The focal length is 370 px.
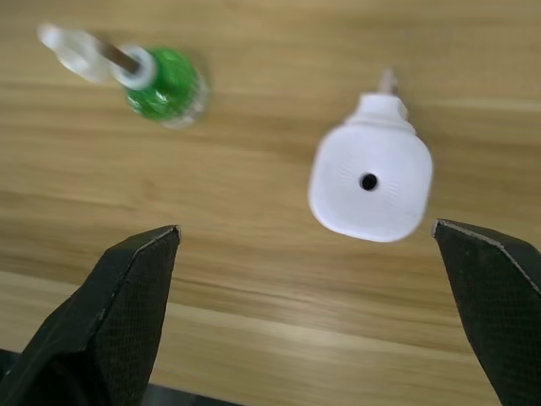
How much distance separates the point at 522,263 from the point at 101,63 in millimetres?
176

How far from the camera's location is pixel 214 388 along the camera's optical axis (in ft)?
0.77

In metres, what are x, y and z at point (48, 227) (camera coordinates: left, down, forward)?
(0.152, 0.017, 0.254)

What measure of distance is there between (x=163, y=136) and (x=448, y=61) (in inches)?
6.85

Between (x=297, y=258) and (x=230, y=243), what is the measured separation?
0.04m

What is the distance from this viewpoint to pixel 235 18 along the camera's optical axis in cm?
22.4

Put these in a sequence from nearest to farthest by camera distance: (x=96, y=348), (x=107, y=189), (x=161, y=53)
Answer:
(x=96, y=348) → (x=161, y=53) → (x=107, y=189)

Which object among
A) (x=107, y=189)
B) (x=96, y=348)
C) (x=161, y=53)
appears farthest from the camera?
(x=107, y=189)

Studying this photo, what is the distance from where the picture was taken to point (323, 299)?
0.22 m

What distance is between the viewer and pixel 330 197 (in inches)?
6.99

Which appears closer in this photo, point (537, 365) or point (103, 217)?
point (537, 365)

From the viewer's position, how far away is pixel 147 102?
19.9 centimetres

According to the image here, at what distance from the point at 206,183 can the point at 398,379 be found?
162 millimetres

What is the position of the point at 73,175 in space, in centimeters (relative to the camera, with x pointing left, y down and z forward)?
(13.2, -1.9, 24.9)

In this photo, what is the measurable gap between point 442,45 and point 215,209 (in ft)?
0.53

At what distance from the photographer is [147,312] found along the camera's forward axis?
0.08m

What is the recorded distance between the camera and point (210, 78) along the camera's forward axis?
0.745ft

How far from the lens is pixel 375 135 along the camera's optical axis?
173 mm

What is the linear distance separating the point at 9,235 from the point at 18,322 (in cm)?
6.1

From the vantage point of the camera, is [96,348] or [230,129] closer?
[96,348]

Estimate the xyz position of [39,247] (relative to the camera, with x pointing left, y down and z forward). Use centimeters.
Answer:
(16.0, 3.1, 25.7)

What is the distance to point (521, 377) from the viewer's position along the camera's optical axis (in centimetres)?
6.7

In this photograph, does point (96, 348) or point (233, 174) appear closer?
point (96, 348)
